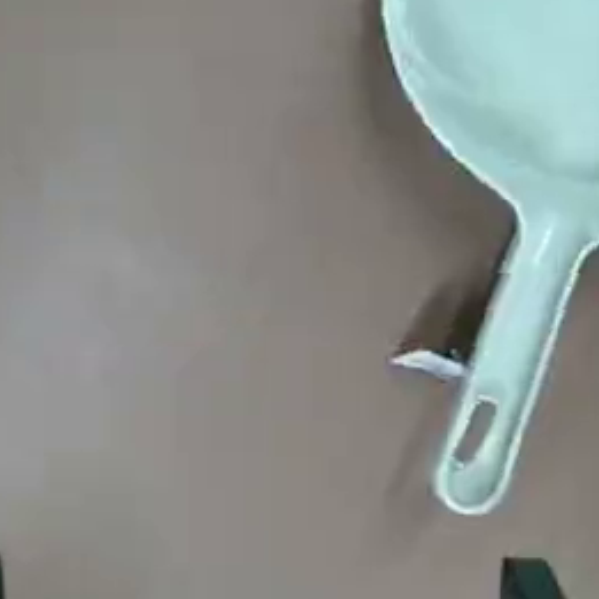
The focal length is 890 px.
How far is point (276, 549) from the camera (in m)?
0.479
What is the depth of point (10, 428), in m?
0.460
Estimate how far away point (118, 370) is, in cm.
45.2
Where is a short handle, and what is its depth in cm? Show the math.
Position in the image: (512, 352)
Edges: (458, 510), (559, 224)
Apparent span = sqrt((559 - 458)^2 + (510 - 224)^2) = 303 px
Actual span: about 13.0 cm
Distance from the camera = focal length * actual span / apparent span = 890 * 13.0 / 303 = 38.2 cm
